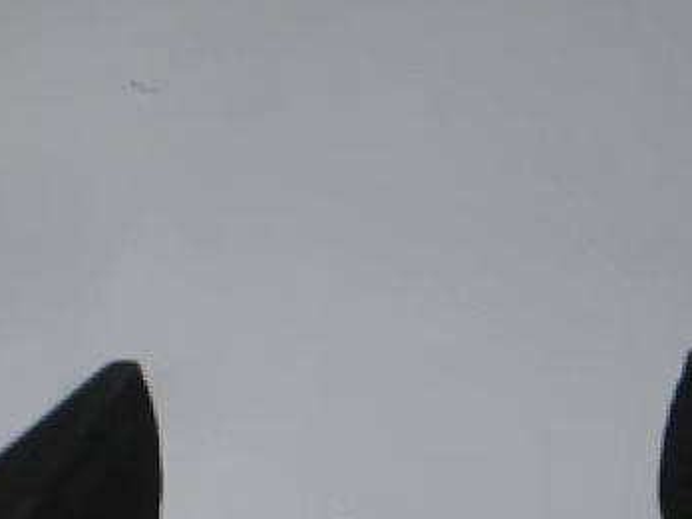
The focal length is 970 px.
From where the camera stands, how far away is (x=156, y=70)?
0.46 m

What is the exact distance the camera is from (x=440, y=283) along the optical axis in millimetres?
381

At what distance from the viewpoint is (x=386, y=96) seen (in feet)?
1.45

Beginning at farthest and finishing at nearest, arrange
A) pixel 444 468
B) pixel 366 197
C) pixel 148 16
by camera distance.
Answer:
pixel 148 16, pixel 366 197, pixel 444 468

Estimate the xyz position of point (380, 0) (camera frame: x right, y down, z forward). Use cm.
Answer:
(1.7, -12.9, 48.2)

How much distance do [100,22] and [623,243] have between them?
0.27m

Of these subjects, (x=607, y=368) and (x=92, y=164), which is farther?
(x=92, y=164)

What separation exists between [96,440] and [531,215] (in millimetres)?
320

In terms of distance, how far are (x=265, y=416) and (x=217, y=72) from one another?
0.586ft

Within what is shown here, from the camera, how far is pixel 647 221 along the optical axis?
1.302ft

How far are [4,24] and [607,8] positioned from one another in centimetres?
29.1

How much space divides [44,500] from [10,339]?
29.9 centimetres

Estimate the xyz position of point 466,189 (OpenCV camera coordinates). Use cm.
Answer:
(5.1, -2.9, 40.9)

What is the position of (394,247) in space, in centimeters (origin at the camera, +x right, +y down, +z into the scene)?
(2.0, -0.5, 39.2)

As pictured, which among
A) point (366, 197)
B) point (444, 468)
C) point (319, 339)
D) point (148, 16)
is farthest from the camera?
point (148, 16)

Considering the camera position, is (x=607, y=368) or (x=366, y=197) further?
(x=366, y=197)

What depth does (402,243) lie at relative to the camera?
15.47 inches

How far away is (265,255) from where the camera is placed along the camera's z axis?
39.1 cm

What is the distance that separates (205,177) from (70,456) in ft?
1.07

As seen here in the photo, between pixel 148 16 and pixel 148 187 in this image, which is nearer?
pixel 148 187

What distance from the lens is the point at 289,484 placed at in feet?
1.10

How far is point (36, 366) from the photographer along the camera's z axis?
1.195 feet

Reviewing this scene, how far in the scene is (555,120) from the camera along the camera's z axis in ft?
1.42
